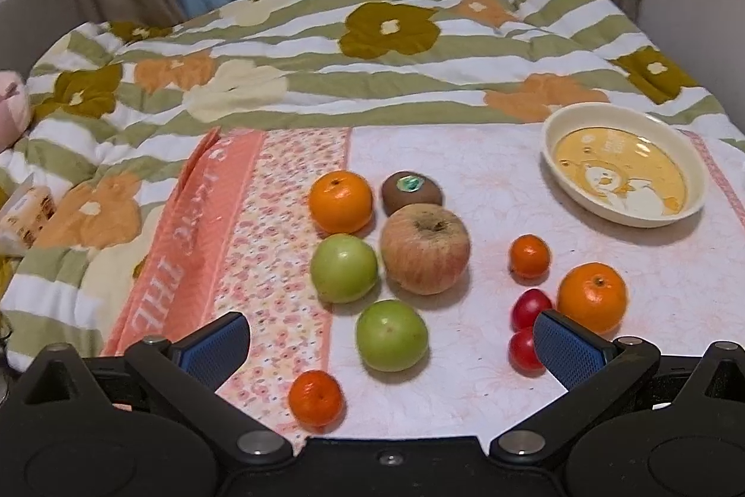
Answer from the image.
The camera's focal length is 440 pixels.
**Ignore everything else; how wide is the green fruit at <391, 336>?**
Approx. 51 millimetres

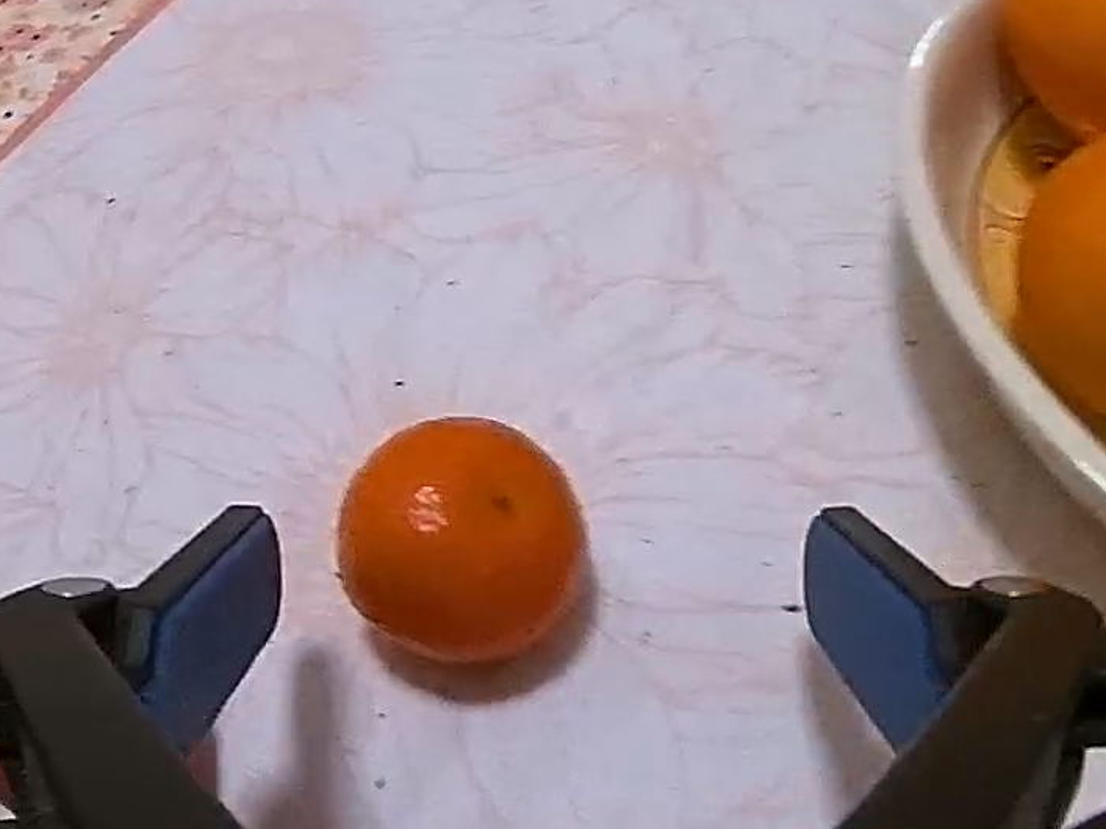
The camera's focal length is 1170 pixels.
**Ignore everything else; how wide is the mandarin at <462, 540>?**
Approx. 37 millimetres

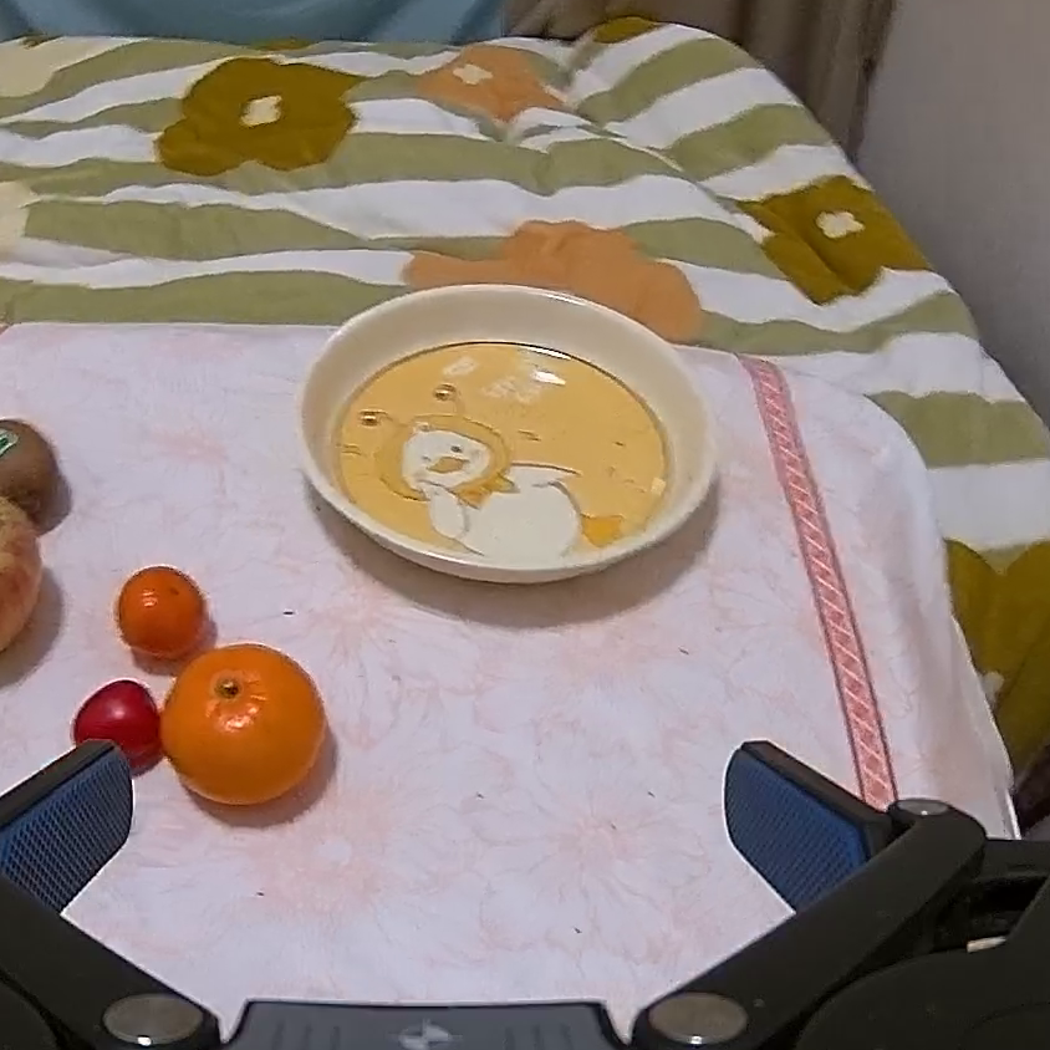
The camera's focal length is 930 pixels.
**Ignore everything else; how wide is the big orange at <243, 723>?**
Approx. 60 millimetres

